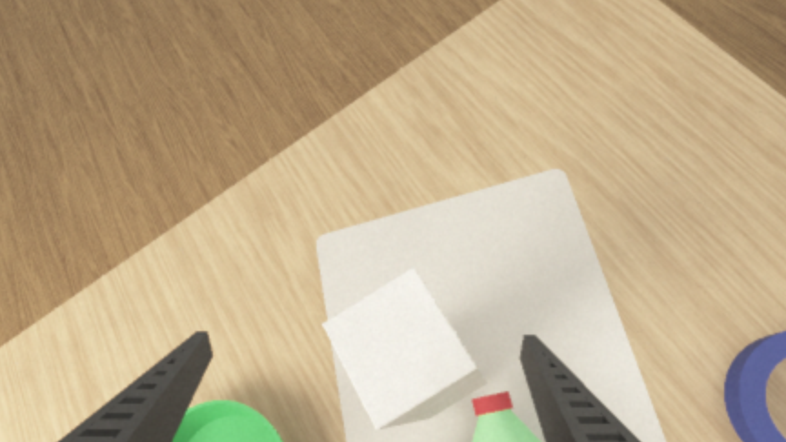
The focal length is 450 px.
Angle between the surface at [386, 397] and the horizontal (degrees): 0
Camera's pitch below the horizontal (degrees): 64
